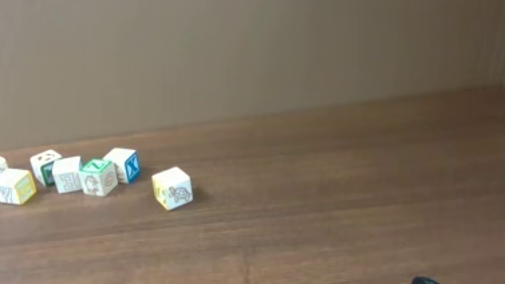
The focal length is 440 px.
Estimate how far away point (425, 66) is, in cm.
63.5
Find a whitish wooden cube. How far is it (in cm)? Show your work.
Location: (173, 185)
Opposite edges: (166, 170), (179, 206)
Span in the image = √((179 − 166)² + (206 − 170)²) = 38 px
True span ≈ 4.0 cm
Depth = focal length × true span ÷ span in the image = 440 × 4.0 ÷ 38 = 46.3 cm
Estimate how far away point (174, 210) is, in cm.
44.8
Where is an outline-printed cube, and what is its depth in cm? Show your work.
Location: (98, 177)
Opposite edges: (98, 160), (98, 196)
Span in the image = 196 − 160 = 36 px
True span ≈ 4.1 cm
Depth = focal length × true span ÷ span in the image = 440 × 4.1 ÷ 36 = 50.1 cm
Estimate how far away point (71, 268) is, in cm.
38.7
